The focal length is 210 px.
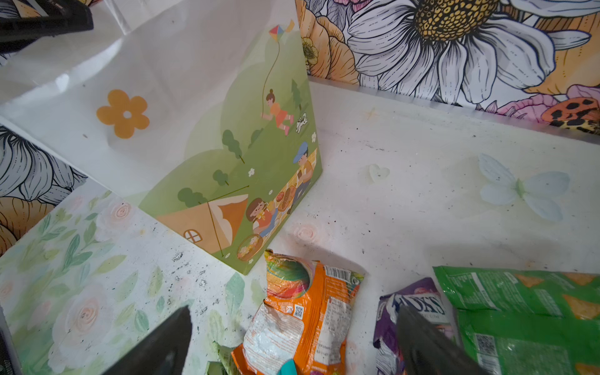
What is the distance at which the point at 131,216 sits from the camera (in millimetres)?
418

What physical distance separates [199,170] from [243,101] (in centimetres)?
6.7

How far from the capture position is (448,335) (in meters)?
0.206

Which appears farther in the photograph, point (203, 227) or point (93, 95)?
point (203, 227)

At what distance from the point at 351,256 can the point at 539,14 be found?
1.260 ft

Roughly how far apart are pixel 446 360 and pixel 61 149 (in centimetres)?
18.7

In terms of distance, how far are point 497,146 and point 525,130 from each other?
54mm

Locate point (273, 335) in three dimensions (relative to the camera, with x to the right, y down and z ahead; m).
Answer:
(-0.021, 0.134, 0.219)

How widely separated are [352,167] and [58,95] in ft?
1.129

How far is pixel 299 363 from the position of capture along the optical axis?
213mm

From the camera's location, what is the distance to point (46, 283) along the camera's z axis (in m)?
0.382

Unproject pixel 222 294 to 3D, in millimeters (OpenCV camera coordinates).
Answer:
(-105, 131, 308)

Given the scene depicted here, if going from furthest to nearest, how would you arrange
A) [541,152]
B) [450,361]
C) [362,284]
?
1. [541,152]
2. [362,284]
3. [450,361]

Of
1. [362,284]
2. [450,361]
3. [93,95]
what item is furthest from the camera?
[362,284]

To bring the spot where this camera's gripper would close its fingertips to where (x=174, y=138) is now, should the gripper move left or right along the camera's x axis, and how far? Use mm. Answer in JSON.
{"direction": "left", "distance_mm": 83}

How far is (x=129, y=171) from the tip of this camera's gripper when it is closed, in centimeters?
13.1

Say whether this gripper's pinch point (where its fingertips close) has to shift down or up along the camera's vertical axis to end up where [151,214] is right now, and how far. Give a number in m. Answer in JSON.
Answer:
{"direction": "up", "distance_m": 0.039}

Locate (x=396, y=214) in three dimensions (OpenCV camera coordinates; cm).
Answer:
(15.3, 2.3, 31.3)

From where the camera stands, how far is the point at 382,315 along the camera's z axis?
0.202m

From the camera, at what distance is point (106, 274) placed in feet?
1.194

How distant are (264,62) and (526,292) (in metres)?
0.302

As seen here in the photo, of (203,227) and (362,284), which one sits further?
(362,284)

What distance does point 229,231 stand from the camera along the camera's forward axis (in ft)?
0.782

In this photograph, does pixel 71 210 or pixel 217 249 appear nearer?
pixel 217 249

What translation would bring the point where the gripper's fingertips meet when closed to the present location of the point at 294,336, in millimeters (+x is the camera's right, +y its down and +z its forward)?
(2, 81, 121)

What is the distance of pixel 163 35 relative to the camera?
120mm

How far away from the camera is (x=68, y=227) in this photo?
439mm
